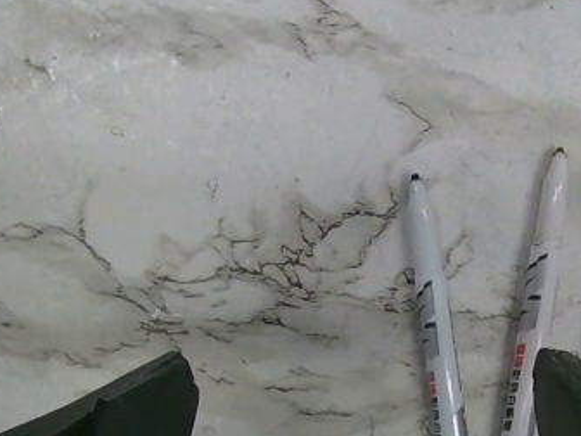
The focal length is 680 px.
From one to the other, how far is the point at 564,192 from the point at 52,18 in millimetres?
159

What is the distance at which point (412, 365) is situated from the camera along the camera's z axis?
0.215 m

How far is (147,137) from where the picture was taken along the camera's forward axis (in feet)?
0.695

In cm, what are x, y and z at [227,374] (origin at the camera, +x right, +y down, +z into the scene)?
(-2.0, 5.0, 21.7)

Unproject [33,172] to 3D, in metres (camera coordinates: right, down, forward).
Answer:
(-0.074, -0.013, 0.214)

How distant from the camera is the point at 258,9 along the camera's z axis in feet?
0.682

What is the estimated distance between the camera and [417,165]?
0.210m

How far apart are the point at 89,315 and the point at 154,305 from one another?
0.79 inches

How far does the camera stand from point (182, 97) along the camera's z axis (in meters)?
0.211

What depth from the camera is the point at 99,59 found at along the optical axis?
0.211 m

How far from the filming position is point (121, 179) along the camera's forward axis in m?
0.213

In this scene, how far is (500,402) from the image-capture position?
0.215 meters

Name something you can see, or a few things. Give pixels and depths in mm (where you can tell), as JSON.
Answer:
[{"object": "yellow-ended pen", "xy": [528, 341]}, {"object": "green-ended pen", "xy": [434, 359], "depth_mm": 206}]

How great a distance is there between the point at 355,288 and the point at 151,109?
3.18 inches

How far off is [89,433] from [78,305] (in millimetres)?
122
